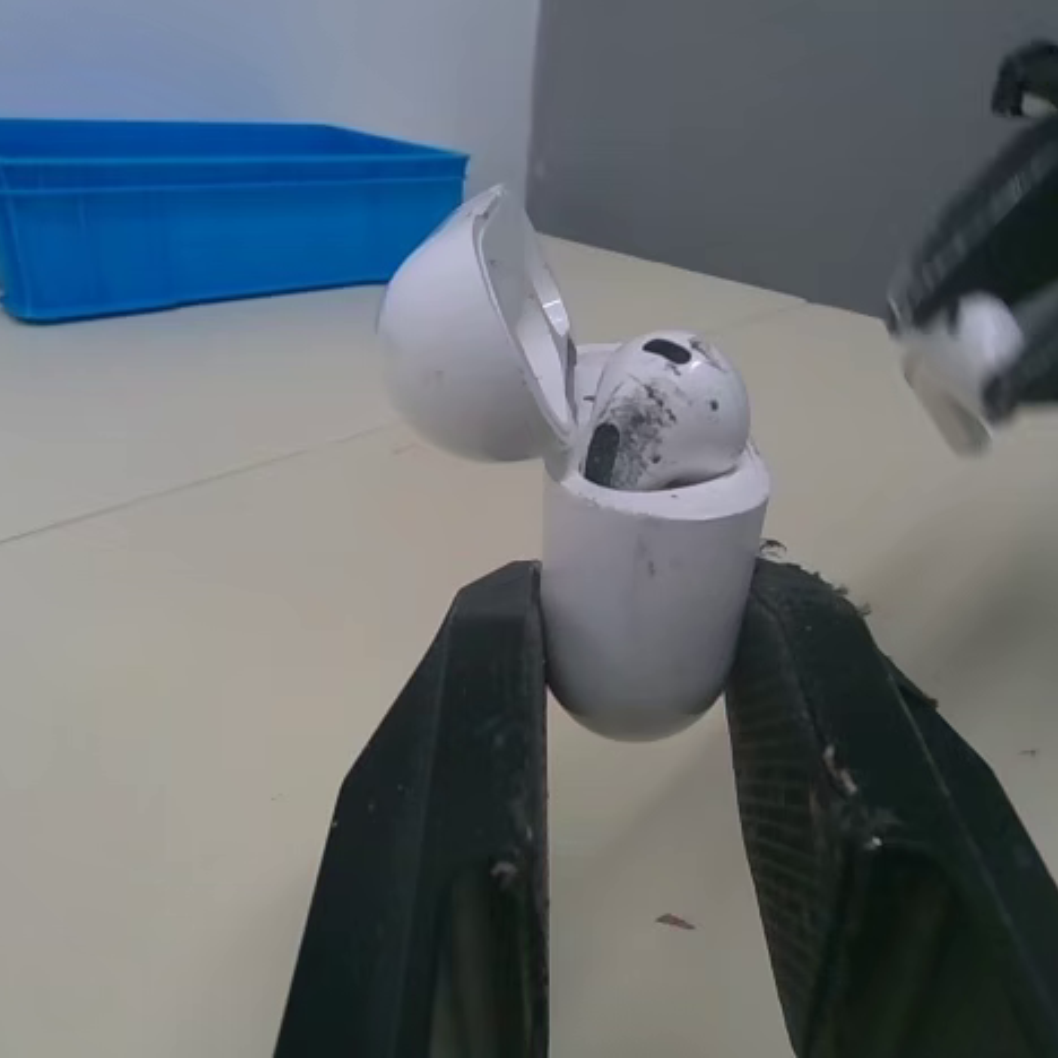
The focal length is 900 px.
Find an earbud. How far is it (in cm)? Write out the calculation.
Position in the image: (674, 408)
Endpoints: (593, 411), (749, 411)
Span in pixels = 749 - 593 = 156 px
Real span ≈ 1.3 cm
Depth = focal length · real span / span in pixels = 900 · 1.3 / 156 = 7.5 cm
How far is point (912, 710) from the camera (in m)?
0.067
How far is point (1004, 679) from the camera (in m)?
0.250
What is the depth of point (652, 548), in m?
0.073
